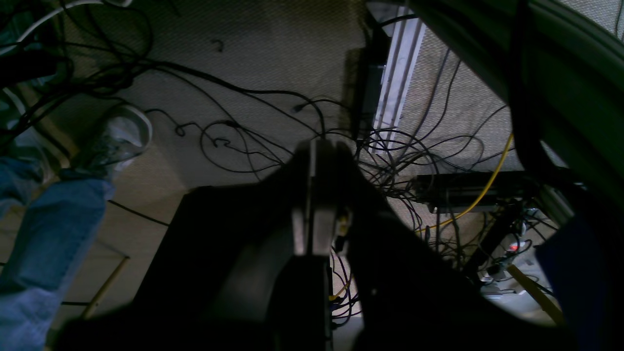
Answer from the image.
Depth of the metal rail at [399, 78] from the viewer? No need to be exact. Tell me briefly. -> Seen from the camera, the metal rail at [399, 78] lies at a depth of 52 centimetres.
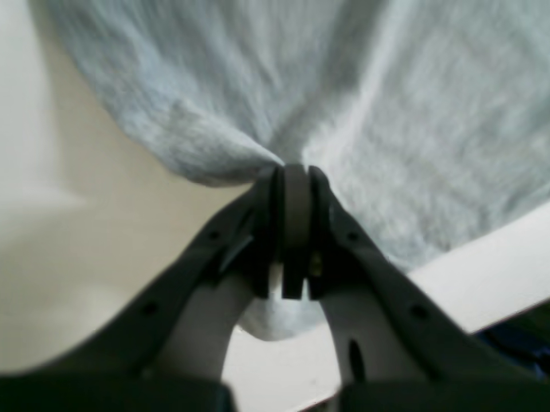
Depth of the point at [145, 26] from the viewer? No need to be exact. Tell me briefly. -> Seen from the camera, the point at [145, 26] lies at a depth of 13 centimetres.
